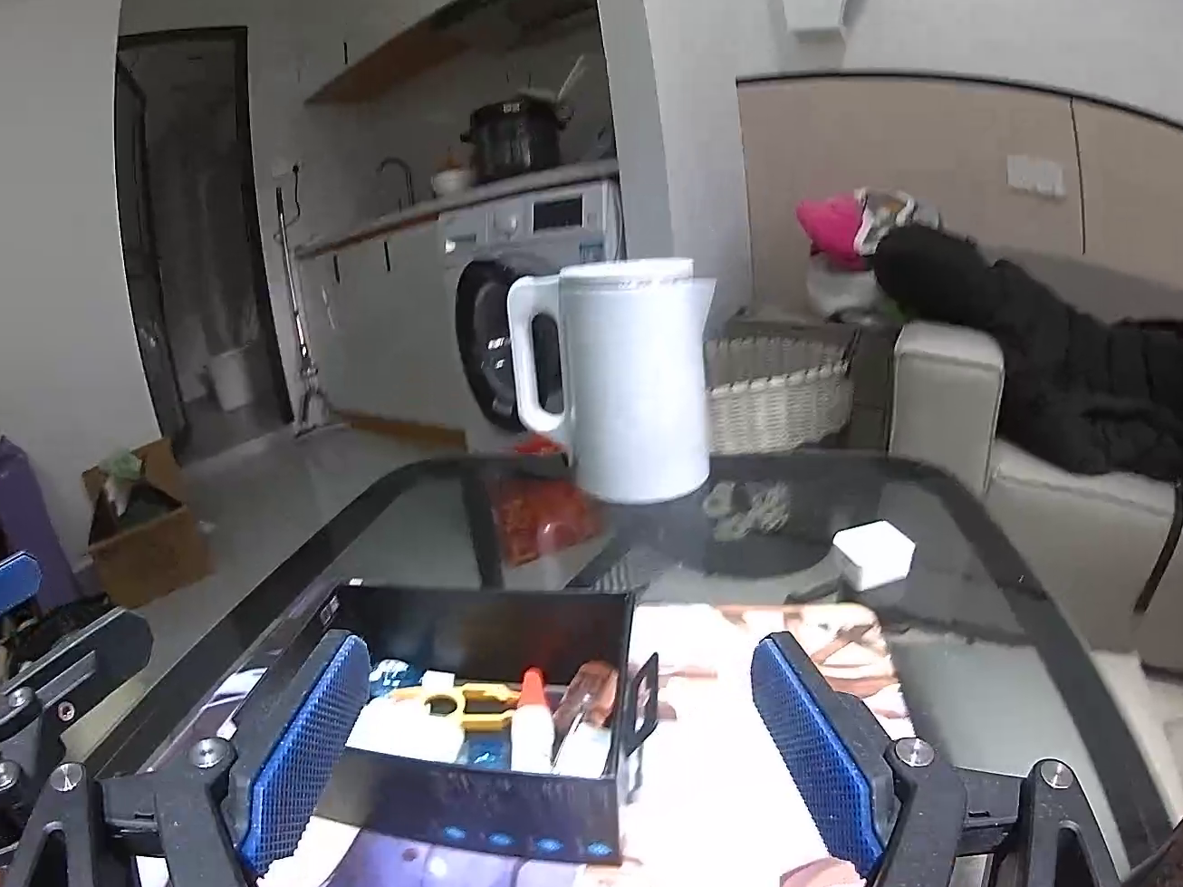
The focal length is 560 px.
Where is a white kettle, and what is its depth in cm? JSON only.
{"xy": [633, 321], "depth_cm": 46.6}
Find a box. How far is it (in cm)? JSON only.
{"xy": [145, 562], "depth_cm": 117.7}
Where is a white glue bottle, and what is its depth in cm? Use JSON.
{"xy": [533, 729], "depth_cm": 25.5}
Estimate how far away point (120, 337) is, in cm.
126.4
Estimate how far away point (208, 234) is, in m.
2.460
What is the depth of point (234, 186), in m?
2.460
